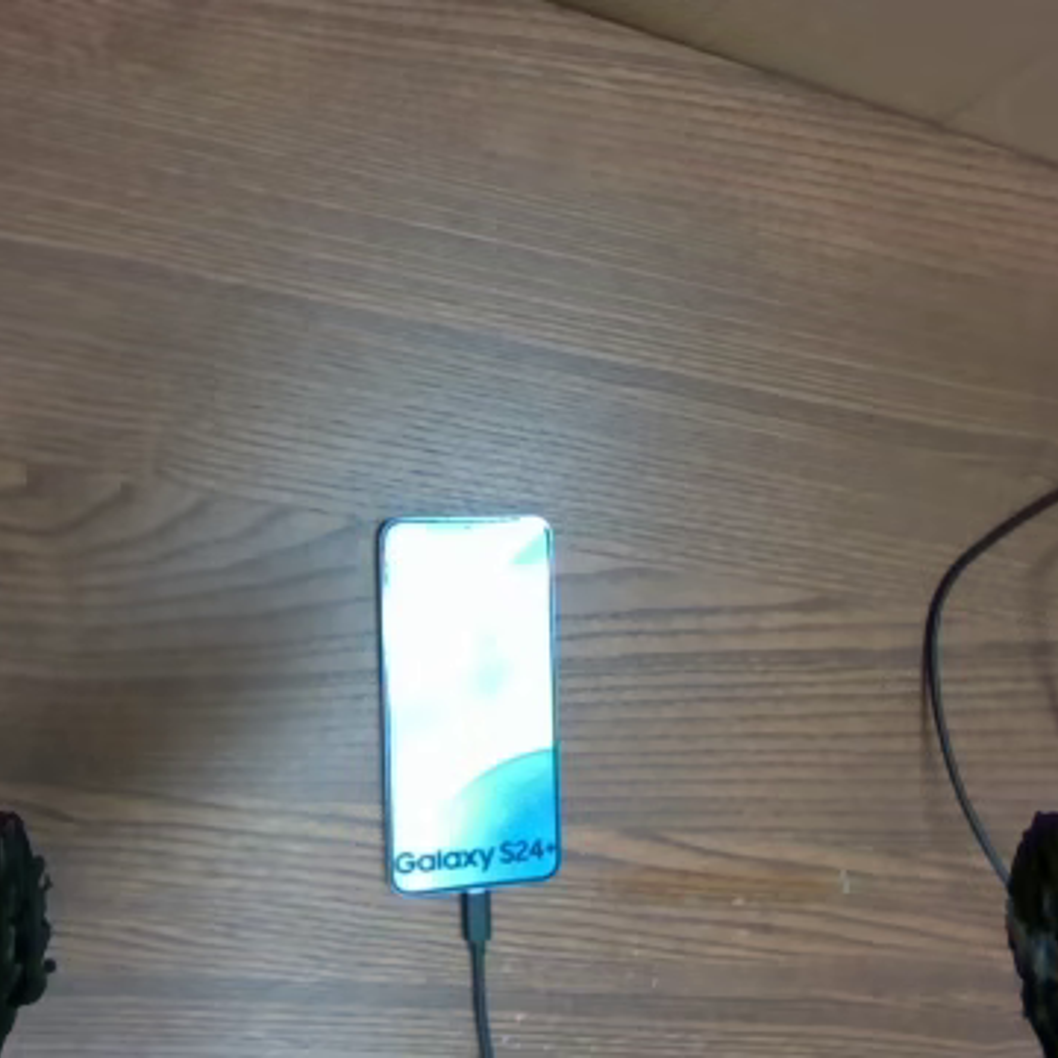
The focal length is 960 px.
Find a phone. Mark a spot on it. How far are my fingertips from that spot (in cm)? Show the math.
Where the fingertips would meet: pixel (489, 869), depth: about 9.5 cm
Phone: pixel (468, 568), depth: about 41.1 cm
Forward = object depth - fingertip depth = 41.1 - 9.5 = 31.6 cm
Right of the fingertips: about -1.2 cm
Down from the fingertips: about -1.8 cm
Straight-line distance = sqrt(forward^2 + right^2 + down^2) = sqrt(31.6^2 + (-1.2)^2 + (-1.8)^2) = 31.7 cm
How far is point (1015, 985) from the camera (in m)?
0.487
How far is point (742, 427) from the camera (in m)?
0.461
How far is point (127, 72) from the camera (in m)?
0.393
